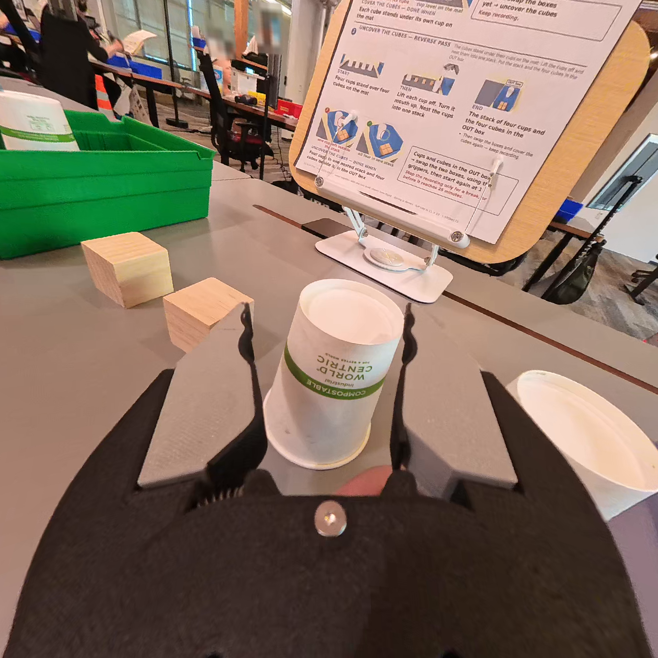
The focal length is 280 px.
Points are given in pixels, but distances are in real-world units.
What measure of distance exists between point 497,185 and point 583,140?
0.08m

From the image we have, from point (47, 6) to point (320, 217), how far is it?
4.03m

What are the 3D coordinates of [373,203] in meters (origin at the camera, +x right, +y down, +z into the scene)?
(0.055, -0.156, 0.343)

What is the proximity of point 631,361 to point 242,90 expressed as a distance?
359.2 centimetres

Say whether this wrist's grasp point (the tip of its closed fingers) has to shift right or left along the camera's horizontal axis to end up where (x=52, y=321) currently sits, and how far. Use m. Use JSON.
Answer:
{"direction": "left", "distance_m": 0.241}

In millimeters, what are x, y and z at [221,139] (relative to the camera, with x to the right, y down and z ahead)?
(-984, -1734, 2528)

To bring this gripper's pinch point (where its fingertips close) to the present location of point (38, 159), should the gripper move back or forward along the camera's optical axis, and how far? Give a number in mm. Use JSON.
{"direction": "forward", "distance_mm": 110}

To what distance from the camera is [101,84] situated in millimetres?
2441

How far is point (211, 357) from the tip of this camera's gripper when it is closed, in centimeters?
7.5

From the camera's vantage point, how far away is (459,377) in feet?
0.28

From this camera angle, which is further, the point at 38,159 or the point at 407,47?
the point at 407,47

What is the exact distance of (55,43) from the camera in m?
1.53

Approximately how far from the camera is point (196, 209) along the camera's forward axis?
449mm

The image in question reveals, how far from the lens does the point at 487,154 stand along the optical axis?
1.005 ft

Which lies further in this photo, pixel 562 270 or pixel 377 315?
pixel 562 270

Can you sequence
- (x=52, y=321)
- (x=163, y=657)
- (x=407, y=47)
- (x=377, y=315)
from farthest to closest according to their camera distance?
(x=407, y=47) → (x=52, y=321) → (x=377, y=315) → (x=163, y=657)

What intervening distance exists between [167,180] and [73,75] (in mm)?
2068

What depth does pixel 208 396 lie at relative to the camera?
0.259 feet

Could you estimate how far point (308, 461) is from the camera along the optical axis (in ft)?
0.62

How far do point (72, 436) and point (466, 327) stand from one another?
1.382 ft

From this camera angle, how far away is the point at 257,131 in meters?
2.67

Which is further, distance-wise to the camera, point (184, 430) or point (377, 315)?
point (377, 315)

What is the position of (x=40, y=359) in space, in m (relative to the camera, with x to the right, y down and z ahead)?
(-0.221, 0.023, 0.211)

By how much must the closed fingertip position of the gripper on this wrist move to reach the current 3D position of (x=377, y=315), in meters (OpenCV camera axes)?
(0.028, 0.006, 0.002)

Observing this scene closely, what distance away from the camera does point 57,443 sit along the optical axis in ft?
0.56

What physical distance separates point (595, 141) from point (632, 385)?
12.19 inches

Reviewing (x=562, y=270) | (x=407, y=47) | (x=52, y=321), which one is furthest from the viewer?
(x=562, y=270)
